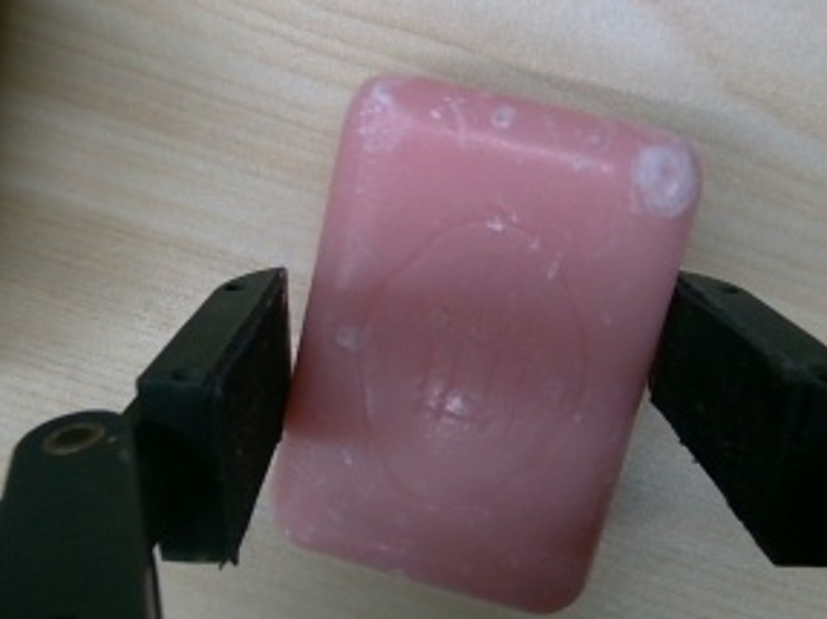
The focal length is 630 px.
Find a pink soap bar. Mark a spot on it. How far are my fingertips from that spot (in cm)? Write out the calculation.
Where the fingertips would meet: pixel (465, 321), depth ≈ 11.2 cm
Pink soap bar: pixel (514, 202), depth ≈ 7.8 cm
Ahead = object depth − fingertip depth = 7.8 − 11.2 = -3.4 cm
Right of the fingertips ≈ 0.3 cm
Down from the fingertips ≈ -1.7 cm
Distance = √(ahead² + right² + down²) = √((-3.4)² + 0.3² + (-1.7)²) = 3.8 cm
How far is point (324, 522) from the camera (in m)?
0.087
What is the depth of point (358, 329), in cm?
8.3
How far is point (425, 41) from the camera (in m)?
0.116
